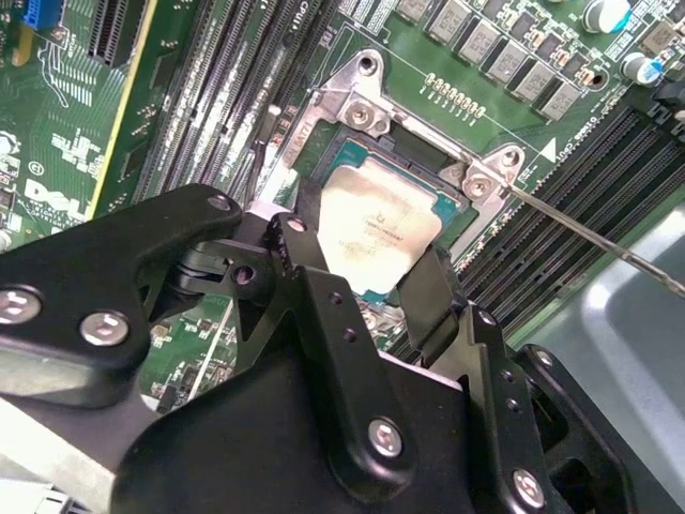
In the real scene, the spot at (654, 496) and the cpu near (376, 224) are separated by 10.1 cm, point to point.
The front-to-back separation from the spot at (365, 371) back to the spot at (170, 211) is 2.2 cm.
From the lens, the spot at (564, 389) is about 10.2 cm away.
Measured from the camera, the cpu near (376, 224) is 14.9 cm away.
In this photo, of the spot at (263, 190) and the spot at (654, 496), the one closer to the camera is the spot at (654, 496).
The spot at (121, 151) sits 11.5 cm from the camera.
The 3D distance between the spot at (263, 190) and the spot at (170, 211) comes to 5.9 cm.
